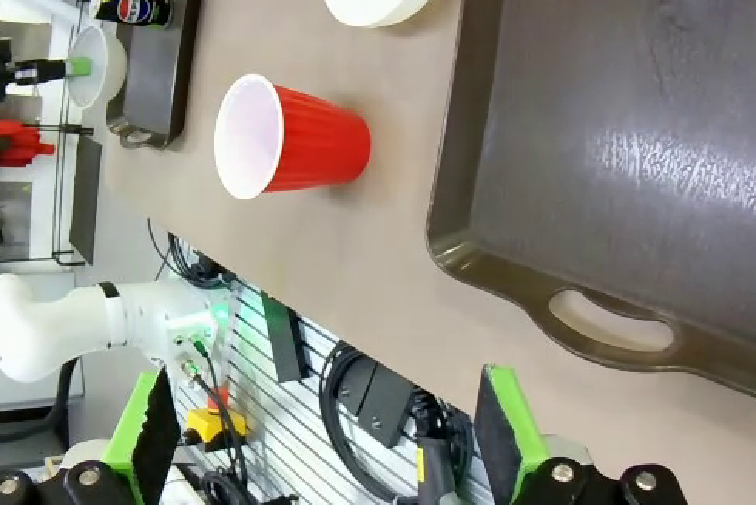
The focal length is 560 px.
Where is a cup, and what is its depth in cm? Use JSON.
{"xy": [281, 138], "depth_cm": 39.7}
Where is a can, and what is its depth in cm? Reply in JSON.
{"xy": [113, 3], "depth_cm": 70.4}
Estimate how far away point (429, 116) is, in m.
0.422
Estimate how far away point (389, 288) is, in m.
0.460
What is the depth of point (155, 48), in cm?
79.4
